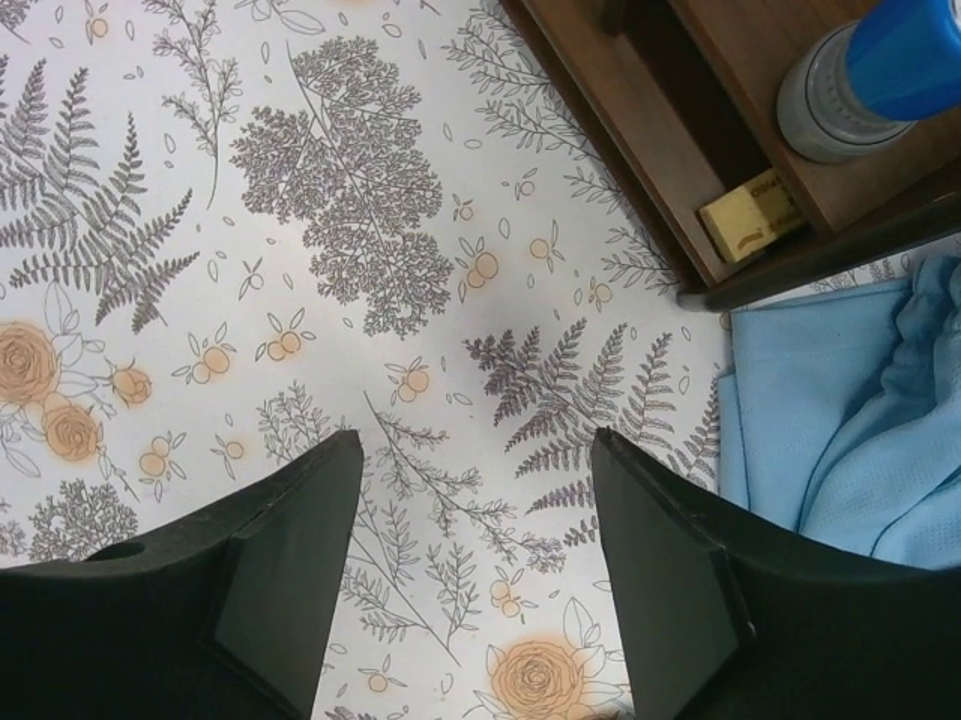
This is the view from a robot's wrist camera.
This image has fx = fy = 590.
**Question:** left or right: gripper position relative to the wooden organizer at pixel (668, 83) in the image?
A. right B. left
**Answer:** B

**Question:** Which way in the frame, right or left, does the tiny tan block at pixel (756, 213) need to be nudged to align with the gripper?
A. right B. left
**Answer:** B

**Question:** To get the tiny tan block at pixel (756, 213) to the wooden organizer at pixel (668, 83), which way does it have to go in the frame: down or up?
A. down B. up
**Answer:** B

